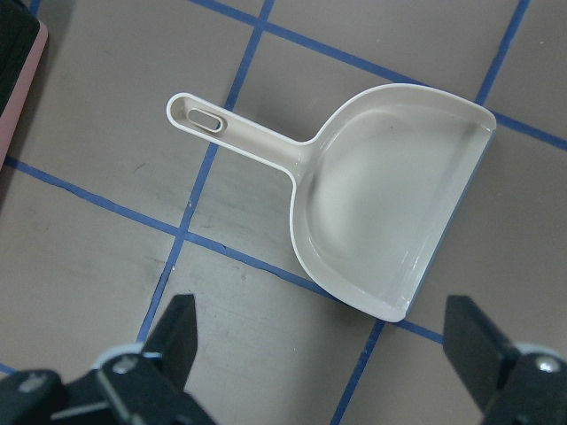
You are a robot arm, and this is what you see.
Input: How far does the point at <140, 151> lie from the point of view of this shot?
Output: That's 44.8 centimeters.
